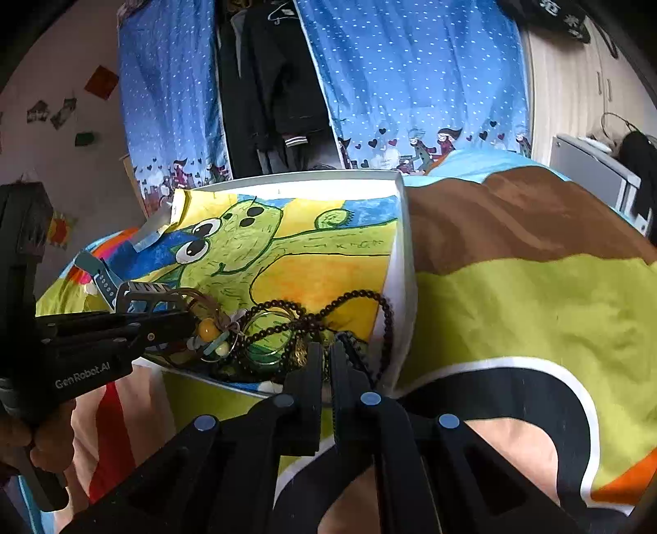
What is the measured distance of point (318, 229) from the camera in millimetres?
259

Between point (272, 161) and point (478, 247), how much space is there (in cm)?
89.5

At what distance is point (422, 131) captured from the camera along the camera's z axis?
616 millimetres

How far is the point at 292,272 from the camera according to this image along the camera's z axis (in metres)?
0.224

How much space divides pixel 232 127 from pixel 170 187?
1.574 ft

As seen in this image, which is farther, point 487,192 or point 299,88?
point 299,88

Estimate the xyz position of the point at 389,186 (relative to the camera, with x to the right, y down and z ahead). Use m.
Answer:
(0.074, -0.114, 0.266)

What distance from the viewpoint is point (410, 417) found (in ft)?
0.233

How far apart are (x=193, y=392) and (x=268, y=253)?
0.493ft

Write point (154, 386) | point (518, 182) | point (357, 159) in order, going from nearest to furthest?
point (154, 386) < point (518, 182) < point (357, 159)

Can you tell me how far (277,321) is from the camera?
189 mm

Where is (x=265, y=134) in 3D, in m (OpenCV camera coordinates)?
(-0.212, -0.541, 0.767)

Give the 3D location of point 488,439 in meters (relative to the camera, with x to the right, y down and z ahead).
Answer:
(0.105, 0.098, 0.113)

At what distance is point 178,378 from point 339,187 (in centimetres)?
26.2

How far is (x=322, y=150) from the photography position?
1.162m

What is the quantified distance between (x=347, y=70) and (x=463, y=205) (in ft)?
2.065

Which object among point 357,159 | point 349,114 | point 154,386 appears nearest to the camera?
point 154,386

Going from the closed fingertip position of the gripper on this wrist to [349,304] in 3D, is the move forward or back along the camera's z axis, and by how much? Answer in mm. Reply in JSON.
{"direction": "forward", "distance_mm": 60}

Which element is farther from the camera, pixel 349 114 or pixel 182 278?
pixel 349 114

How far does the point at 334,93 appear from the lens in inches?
23.40

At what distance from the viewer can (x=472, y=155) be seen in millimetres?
327

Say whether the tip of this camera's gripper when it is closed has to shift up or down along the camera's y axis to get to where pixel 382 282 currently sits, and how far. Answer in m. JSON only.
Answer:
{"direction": "up", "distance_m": 0.039}

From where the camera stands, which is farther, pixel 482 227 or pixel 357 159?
pixel 357 159

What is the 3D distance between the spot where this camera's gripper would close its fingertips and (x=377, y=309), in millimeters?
68

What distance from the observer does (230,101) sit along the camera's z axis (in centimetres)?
67.1

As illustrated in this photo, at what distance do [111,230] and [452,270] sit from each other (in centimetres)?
249.6

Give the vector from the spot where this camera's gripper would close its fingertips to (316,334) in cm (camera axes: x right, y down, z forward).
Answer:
(-0.7, -0.3, 4.5)
